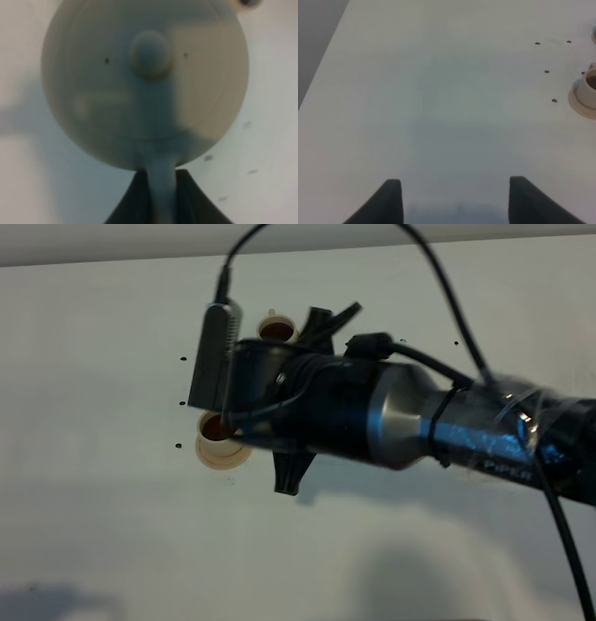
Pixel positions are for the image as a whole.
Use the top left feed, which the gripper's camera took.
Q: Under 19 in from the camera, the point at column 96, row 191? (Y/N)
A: Y
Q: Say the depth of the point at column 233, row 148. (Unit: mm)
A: 357 mm
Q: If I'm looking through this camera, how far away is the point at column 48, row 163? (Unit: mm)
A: 227 mm
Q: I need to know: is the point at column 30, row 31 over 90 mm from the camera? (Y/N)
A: Y
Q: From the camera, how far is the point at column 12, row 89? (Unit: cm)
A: 19.9 cm
